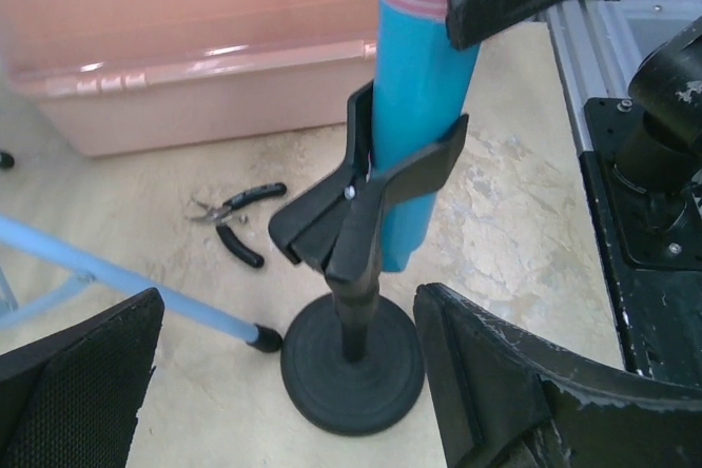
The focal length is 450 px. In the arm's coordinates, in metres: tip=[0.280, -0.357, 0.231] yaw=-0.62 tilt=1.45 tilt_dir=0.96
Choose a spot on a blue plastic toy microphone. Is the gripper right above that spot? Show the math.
Blue plastic toy microphone: pixel (422, 70)
Going straight down, the gripper lands at: (327, 424)
Error right in the image: about 0.042 m
Error up in the image: about 0.047 m
Image right, in the arm's axes = (cos(yaw), sin(yaw)) = (cos(-0.62), sin(-0.62)) = (0.814, -0.581)
Image up, in the arm's axes = (-sin(yaw), cos(yaw)) = (0.581, 0.814)
Move = error right * image right + error up * image up = 0.042 * (0.814, -0.581) + 0.047 * (0.581, 0.814) = (0.061, 0.014) m
Target = tip + move = (0.280, -0.357) + (0.061, 0.014) = (0.341, -0.343) m
Distance to move = sqrt(0.061^2 + 0.014^2) = 0.063 m
Lined up (within 0.02 m)? 0.063 >= 0.02, so no
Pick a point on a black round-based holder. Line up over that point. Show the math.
Black round-based holder: pixel (350, 351)
Going straight down, the gripper lands at: (327, 424)
Error right in the image: about 0.018 m
Error up in the image: about 0.041 m
Image right, in the arm's axes = (cos(yaw), sin(yaw)) = (cos(-0.62), sin(-0.62)) = (0.814, -0.581)
Image up, in the arm's axes = (-sin(yaw), cos(yaw)) = (0.581, 0.814)
Move = error right * image right + error up * image up = 0.018 * (0.814, -0.581) + 0.041 * (0.581, 0.814) = (0.038, 0.023) m
Target = tip + move = (0.280, -0.357) + (0.038, 0.023) = (0.318, -0.334) m
Distance to move = sqrt(0.038^2 + 0.023^2) = 0.044 m
Lined up before moving (within 0.02 m)? 0.044 >= 0.02, so no
